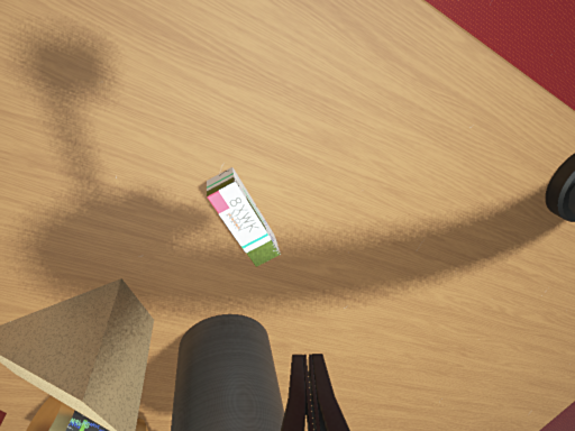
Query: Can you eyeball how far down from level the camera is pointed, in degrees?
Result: 58
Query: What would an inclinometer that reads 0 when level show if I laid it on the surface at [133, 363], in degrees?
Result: 90
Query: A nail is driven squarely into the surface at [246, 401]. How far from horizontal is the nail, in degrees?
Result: 1
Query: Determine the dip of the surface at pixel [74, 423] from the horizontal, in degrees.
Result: 72
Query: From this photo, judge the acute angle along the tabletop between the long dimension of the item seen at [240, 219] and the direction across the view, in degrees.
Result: 65
